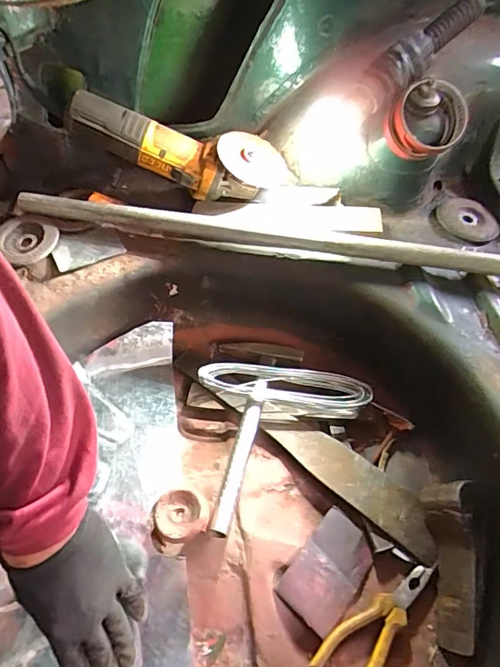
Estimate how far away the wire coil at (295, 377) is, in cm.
60.7
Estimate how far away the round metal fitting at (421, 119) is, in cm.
53.3
